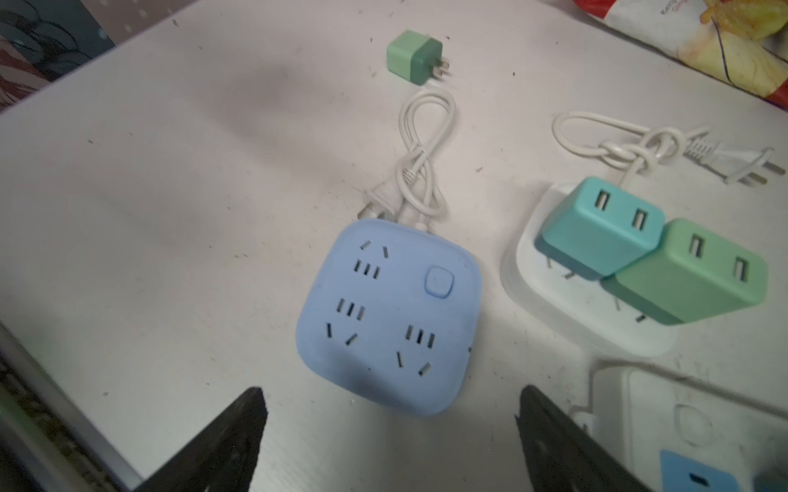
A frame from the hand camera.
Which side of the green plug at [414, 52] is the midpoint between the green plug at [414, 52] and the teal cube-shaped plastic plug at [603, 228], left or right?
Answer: right
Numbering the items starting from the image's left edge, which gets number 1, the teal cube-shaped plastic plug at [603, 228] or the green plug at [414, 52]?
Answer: the green plug
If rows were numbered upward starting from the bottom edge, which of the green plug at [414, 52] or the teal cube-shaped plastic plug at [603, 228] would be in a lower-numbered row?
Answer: the teal cube-shaped plastic plug
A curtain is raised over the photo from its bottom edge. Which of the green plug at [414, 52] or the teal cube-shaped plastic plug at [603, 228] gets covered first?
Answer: the teal cube-shaped plastic plug
